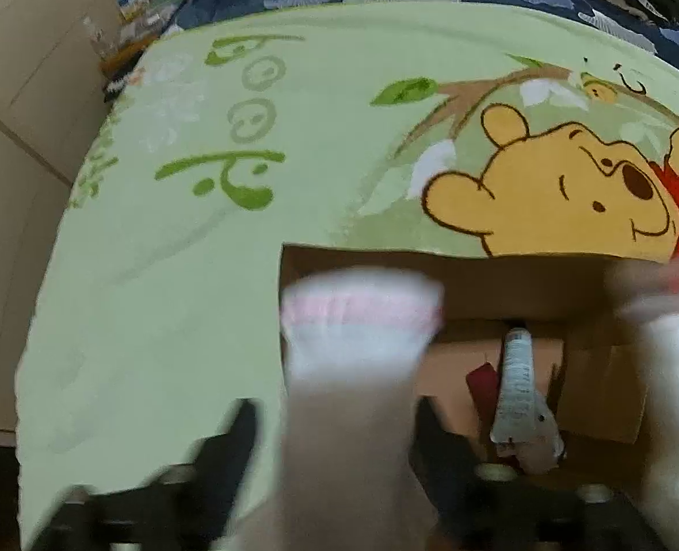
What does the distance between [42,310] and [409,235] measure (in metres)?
0.556

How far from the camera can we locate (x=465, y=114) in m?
0.377

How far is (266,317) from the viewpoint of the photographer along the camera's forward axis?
338 millimetres

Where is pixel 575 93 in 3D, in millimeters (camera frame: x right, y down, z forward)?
(320, -266, 362)

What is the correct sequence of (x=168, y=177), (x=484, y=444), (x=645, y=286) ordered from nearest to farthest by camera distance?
(x=645, y=286) < (x=484, y=444) < (x=168, y=177)

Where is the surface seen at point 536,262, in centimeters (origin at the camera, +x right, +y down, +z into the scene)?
(10.1, -0.9, 16.3)

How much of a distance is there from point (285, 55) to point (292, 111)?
6.37 inches

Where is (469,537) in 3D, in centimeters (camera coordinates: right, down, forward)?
(2.8, 5.5, 5.7)

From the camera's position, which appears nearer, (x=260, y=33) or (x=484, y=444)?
(x=484, y=444)

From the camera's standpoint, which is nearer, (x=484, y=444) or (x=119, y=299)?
(x=484, y=444)

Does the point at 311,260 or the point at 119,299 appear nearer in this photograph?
the point at 311,260

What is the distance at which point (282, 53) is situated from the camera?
50.6 centimetres

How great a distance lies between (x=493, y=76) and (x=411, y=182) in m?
0.229

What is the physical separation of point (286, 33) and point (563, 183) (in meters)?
0.523

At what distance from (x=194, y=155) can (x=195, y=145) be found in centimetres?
2.1

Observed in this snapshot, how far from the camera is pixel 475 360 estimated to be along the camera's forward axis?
27.7 cm

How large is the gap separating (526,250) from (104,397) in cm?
49.7

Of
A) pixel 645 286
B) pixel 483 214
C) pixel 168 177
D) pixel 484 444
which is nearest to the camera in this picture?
pixel 645 286

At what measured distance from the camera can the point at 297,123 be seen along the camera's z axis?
0.426 m

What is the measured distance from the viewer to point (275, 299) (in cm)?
34.3

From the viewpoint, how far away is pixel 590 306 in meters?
0.211

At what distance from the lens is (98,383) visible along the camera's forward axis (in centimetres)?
35.3

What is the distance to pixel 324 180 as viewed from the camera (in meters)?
0.381
